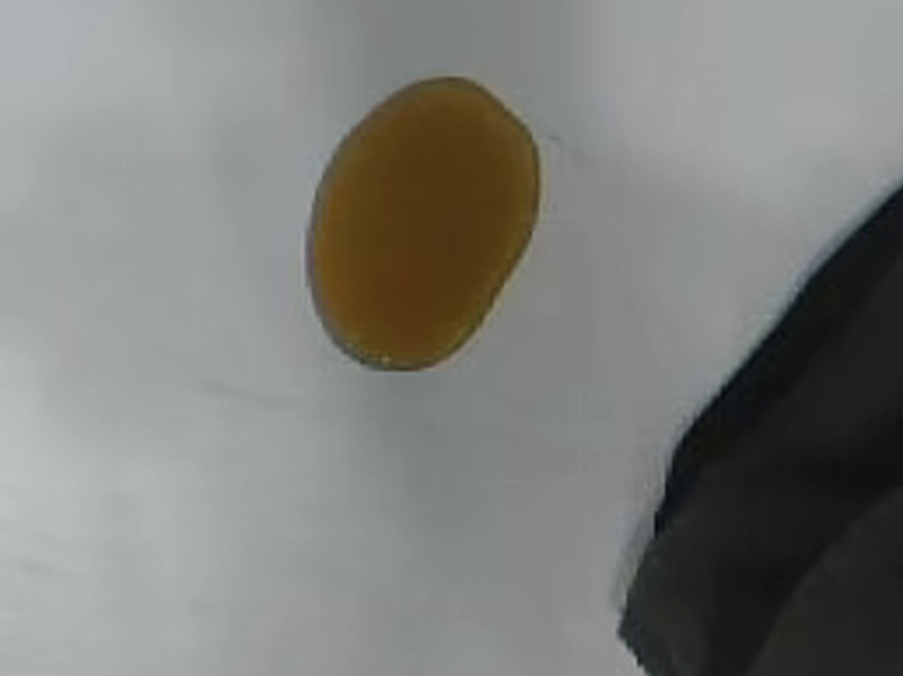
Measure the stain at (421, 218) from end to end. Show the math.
Actual span: about 5.4 cm
Opposite edges: (343, 353), (492, 96)
Span in the image = sqrt((492 - 343)^2 + (353 - 96)^2) = 297 px
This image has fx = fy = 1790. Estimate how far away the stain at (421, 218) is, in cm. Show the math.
Depth = focal length * actual span / span in the image = 1790 * 5.4 / 297 = 32.5 cm
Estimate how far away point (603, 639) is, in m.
0.314
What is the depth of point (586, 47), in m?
0.314
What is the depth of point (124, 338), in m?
0.352
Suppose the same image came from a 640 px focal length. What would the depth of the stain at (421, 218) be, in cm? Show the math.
Depth = focal length * actual span / span in the image = 640 * 5.4 / 297 = 11.6 cm
